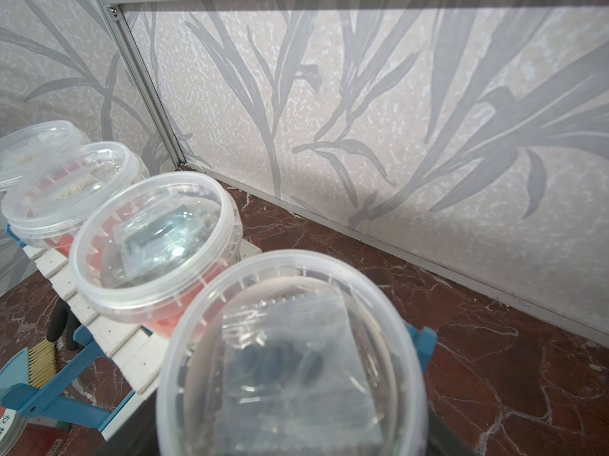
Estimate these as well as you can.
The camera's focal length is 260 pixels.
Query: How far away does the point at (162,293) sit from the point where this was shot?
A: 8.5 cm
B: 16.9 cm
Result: A
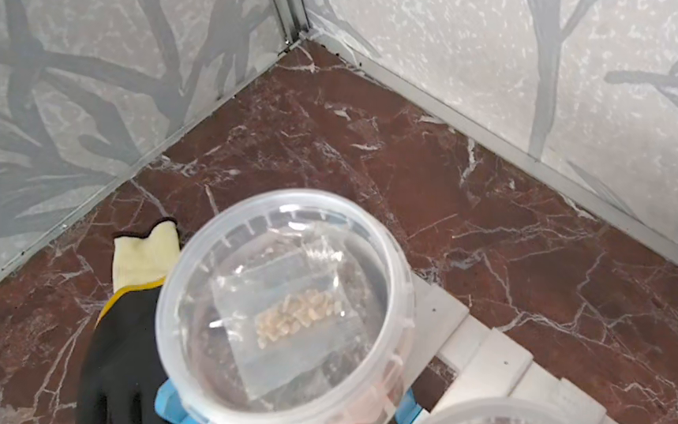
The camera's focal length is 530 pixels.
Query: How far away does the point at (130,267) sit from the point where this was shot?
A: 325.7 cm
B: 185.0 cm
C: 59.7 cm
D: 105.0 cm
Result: C
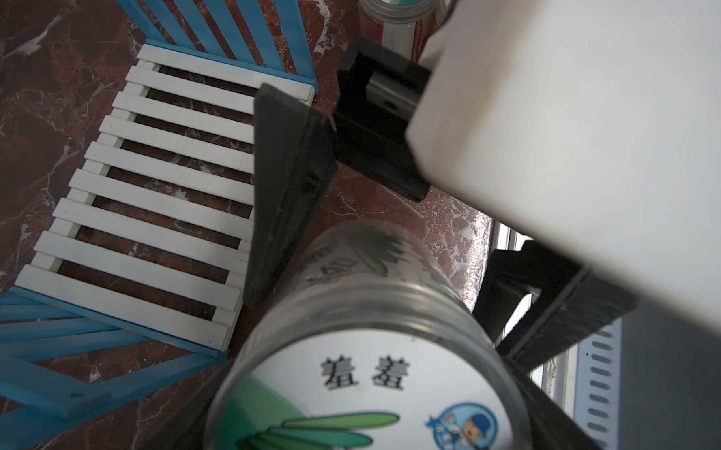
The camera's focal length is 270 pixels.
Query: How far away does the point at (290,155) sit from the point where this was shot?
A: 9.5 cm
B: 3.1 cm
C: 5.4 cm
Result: A
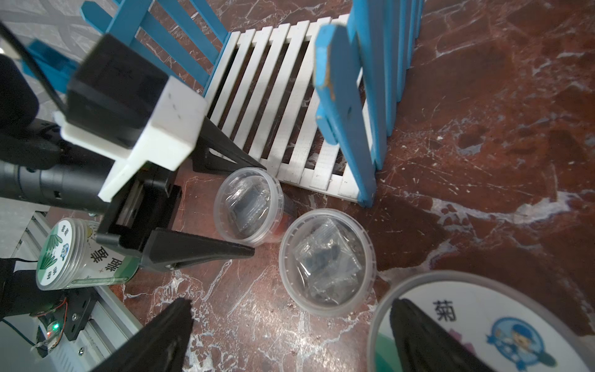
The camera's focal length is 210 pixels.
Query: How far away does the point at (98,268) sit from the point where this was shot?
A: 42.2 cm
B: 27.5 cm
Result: B
